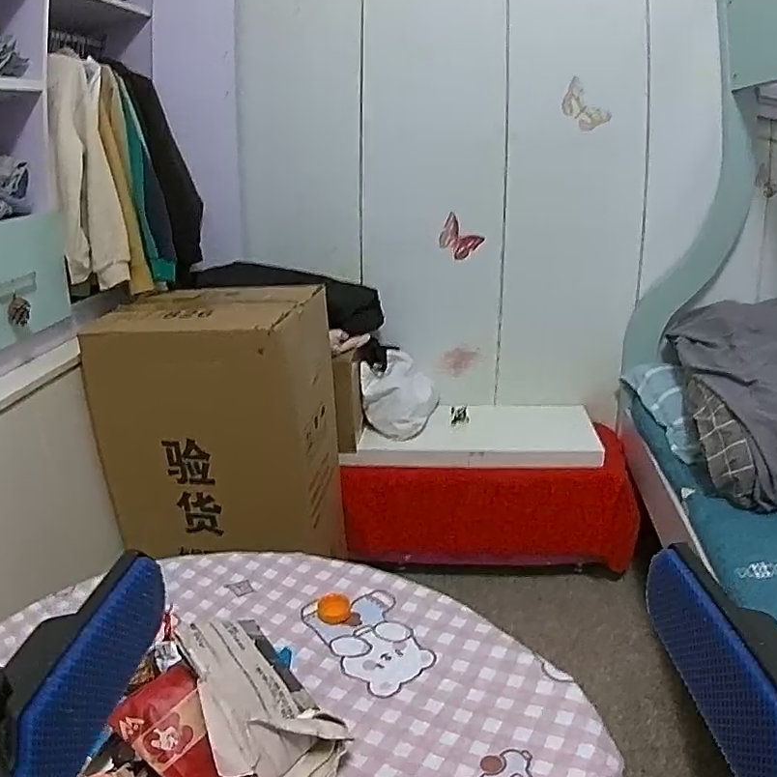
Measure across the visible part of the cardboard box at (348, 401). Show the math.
Physical span ≈ 25.3 cm
Endpoints: (345, 353), (352, 452)
Apparent span = √((352 − 345)² + (452 − 353)²) = 99 px
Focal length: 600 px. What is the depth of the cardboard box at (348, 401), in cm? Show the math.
Depth = focal length × physical span / apparent span = 600 × 25.3 / 99 = 153.3 cm
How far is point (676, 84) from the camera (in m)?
1.396
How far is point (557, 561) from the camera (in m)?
1.543
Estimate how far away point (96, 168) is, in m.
1.115
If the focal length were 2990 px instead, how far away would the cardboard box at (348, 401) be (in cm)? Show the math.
Depth = focal length × physical span / apparent span = 2990 × 25.3 / 99 = 764.1 cm
